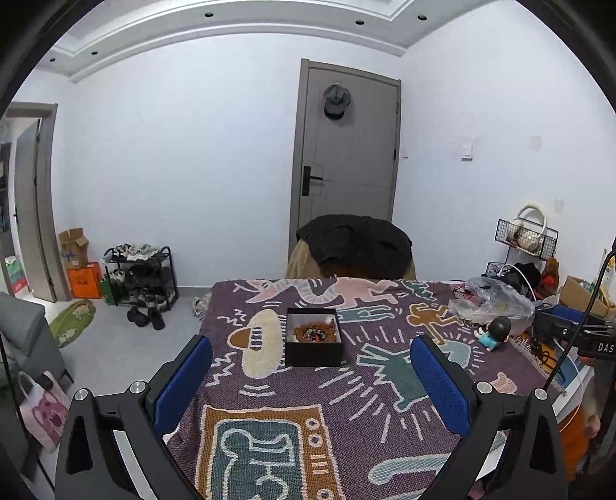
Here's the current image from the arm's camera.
Input: width of the black box at <314, 342>, in m? Format: JSON
Output: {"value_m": 0.115}
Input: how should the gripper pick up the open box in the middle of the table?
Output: Grip it by opposite outer sides and keep it level so the small items inside don't spill.
Input: Can you see whether the black box at <314, 342> or the blanket-covered counter at <347, 404> is farther from the camera? Format: JSON
Output: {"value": "black box"}
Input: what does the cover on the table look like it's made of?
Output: It looks like a thick woven or knitted fabric.
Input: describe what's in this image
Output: A wide-angle view of a white-walled room with two blue-padded gripper fingers over a table draped in a patterned purple cloth, an open dark box in the middle, clutter on the right, and a closed grey door, shoe rack and dark jacket behind.
